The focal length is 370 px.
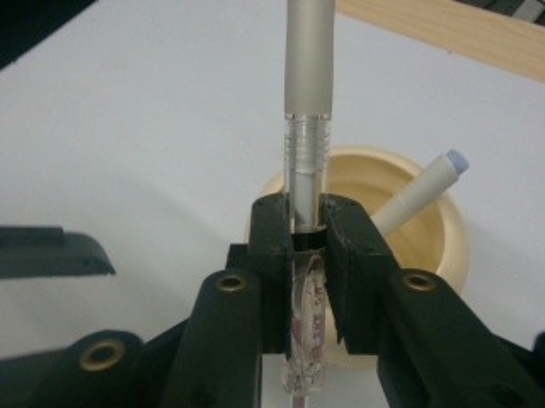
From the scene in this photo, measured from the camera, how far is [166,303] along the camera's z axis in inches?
10.33

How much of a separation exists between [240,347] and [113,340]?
2.2cm

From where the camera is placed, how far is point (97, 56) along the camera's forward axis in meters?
0.408

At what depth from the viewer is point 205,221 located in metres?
0.290

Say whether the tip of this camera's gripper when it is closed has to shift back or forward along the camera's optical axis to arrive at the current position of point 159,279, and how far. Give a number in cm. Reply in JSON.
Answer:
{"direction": "forward", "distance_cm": 15.9}

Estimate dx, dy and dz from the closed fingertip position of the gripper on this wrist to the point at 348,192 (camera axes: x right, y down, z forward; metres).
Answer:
(0.035, -0.013, 0.101)

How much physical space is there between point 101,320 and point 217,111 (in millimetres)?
201

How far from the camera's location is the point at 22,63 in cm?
42.0

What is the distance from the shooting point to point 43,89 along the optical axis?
394 mm

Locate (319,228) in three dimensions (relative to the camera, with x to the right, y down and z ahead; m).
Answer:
(0.012, 0.006, 0.095)

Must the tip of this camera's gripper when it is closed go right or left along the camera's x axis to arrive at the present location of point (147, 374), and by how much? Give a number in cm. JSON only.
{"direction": "left", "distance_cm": 2.9}

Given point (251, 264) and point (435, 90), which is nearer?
point (251, 264)

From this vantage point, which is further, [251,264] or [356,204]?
[356,204]

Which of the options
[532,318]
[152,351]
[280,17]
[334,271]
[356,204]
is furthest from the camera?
[280,17]

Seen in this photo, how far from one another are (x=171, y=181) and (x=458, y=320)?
0.281 meters

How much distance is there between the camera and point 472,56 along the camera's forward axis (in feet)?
1.170

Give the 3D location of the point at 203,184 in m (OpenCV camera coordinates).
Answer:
(-0.057, -0.016, 0.307)

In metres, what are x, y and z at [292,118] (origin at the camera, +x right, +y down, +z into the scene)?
(0.005, -0.021, 0.091)

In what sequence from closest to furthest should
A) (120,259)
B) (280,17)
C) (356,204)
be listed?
1. (356,204)
2. (120,259)
3. (280,17)

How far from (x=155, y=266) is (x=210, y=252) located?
42 millimetres

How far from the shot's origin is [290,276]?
0.262 ft

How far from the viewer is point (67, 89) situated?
0.389 metres

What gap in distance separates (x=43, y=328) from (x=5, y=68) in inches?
12.68

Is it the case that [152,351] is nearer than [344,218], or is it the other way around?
[152,351]

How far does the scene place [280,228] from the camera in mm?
89

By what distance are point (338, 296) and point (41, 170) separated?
34.7cm

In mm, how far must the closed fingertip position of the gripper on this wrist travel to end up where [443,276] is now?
74
